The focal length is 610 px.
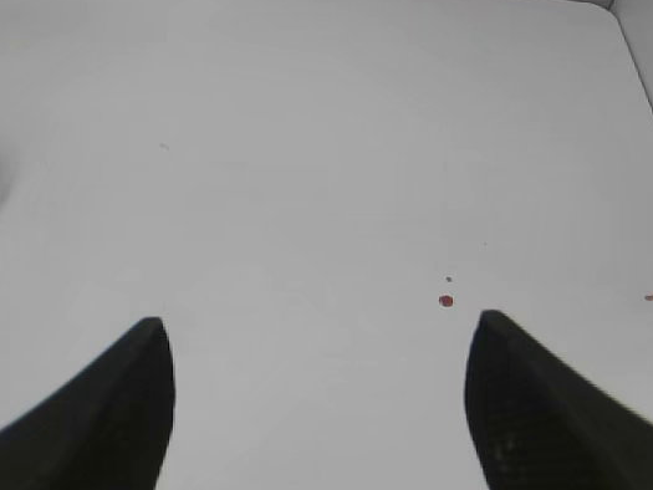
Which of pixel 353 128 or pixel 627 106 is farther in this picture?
pixel 627 106

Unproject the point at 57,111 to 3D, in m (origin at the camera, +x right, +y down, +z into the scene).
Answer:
(-0.207, -0.103, 0.475)

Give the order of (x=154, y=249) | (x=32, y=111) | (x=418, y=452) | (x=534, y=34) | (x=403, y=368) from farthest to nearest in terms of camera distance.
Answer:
(x=534, y=34) → (x=32, y=111) → (x=154, y=249) → (x=403, y=368) → (x=418, y=452)

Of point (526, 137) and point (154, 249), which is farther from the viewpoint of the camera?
point (526, 137)

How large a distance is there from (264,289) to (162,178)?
4.74 inches

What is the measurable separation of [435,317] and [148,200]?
0.697 feet

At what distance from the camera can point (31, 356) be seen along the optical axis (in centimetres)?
35.2

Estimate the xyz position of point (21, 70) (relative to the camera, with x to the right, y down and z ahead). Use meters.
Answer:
(-0.247, -0.142, 0.500)

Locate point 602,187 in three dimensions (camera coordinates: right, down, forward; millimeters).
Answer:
(215, -45, 476)

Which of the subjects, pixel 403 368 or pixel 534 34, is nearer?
pixel 403 368

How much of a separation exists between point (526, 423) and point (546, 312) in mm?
325

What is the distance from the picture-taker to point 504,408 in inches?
4.08

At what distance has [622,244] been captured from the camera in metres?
0.441

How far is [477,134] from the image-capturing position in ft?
1.645

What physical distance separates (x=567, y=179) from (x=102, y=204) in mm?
348

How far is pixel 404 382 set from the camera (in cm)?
36.1

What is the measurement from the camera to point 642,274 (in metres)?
0.426

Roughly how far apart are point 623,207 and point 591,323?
0.118 meters

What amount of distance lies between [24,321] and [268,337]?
0.470 ft

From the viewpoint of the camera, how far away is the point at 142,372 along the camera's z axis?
0.100 m

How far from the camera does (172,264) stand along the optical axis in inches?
15.65

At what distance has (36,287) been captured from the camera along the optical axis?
1.244ft

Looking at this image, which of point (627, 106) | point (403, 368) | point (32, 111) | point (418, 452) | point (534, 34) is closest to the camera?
point (418, 452)
